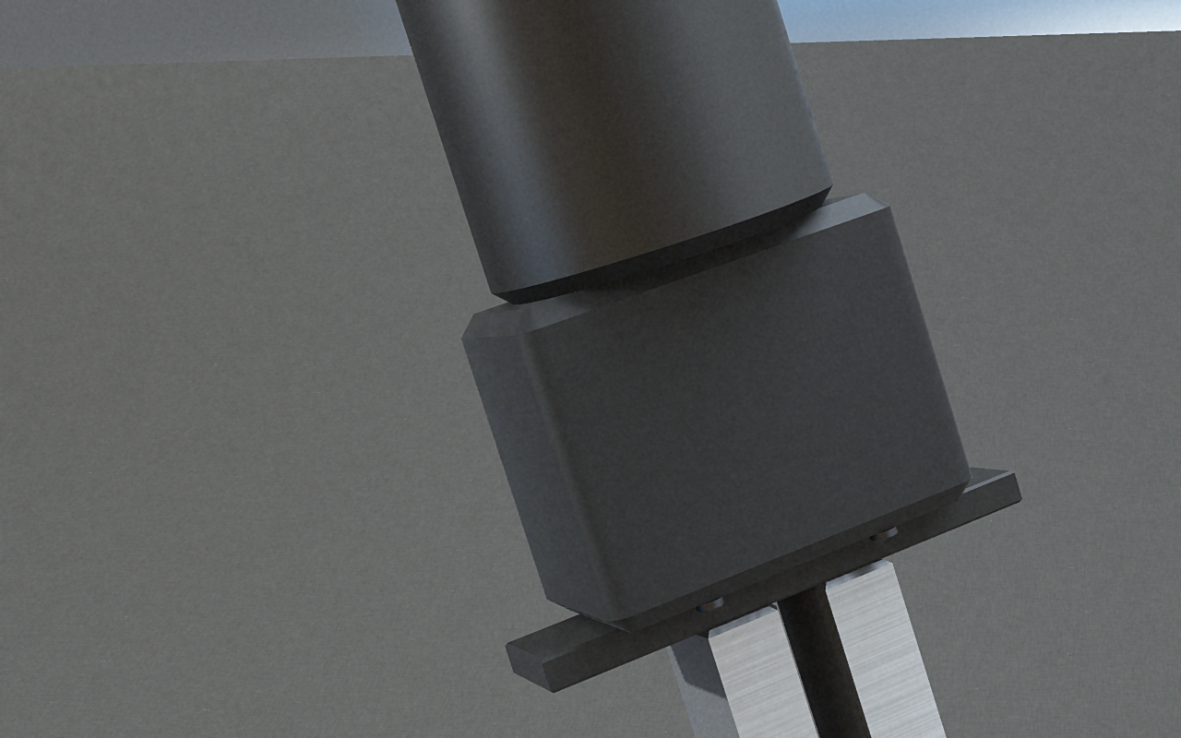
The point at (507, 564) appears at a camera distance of 251 cm.
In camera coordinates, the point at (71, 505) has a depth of 278 cm.
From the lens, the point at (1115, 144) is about 378 cm away.
